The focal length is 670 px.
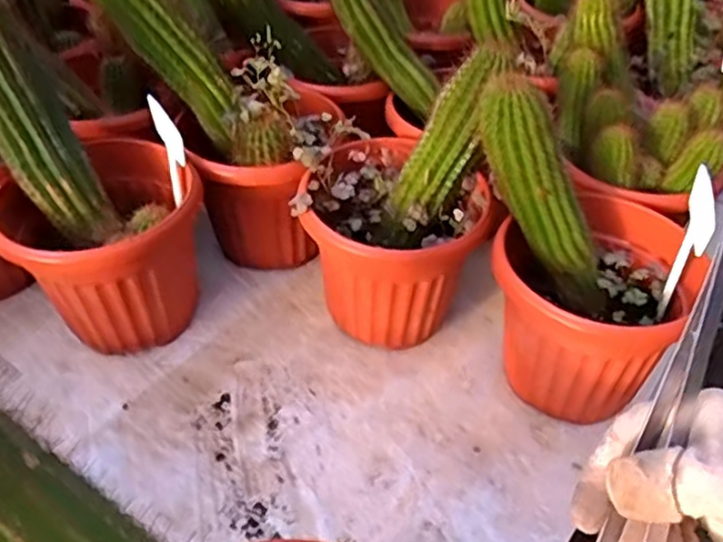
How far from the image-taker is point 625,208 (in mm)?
634

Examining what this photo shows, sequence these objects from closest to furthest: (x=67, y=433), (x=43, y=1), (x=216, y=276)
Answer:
1. (x=67, y=433)
2. (x=216, y=276)
3. (x=43, y=1)

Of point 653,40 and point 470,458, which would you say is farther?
point 653,40

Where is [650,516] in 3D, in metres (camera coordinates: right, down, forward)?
(0.117, 0.099, 0.264)

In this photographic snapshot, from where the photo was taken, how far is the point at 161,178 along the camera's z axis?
714mm

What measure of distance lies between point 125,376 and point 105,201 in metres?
0.176

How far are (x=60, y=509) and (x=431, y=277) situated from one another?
395mm

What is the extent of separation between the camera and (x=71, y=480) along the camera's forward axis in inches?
12.27

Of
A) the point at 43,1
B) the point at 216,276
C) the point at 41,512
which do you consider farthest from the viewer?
the point at 43,1

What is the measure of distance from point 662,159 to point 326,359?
1.353 ft

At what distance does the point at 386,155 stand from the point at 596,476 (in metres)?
0.451

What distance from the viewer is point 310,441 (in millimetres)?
633

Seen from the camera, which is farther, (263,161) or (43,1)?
(43,1)

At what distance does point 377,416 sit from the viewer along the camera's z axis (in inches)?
25.59

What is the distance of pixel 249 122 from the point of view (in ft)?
2.146

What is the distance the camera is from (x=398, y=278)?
24.23 inches

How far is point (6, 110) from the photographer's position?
2.040ft

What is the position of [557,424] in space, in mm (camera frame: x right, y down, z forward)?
(190, 149, 639)

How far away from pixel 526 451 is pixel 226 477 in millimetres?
275

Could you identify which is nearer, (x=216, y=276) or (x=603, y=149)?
(x=603, y=149)

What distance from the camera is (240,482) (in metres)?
0.602

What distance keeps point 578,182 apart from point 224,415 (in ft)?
1.375

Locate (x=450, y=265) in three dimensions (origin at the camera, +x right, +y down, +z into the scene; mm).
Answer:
(84, -5, 626)
